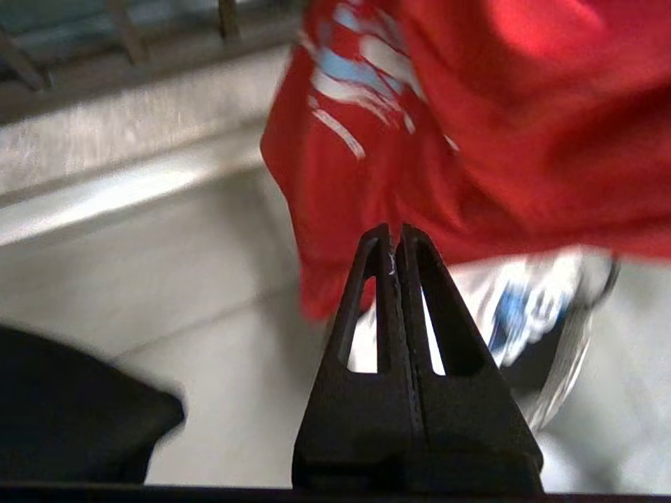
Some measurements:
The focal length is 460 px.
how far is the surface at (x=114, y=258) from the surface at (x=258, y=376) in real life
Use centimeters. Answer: 35.8 centimeters
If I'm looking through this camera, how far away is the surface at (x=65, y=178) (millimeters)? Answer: 665 millimeters
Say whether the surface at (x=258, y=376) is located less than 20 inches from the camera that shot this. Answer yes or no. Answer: no
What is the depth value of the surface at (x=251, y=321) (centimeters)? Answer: 90.6 centimeters
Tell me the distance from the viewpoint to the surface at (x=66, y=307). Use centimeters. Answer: 85.2 centimeters
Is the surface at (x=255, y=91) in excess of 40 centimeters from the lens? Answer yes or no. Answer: yes
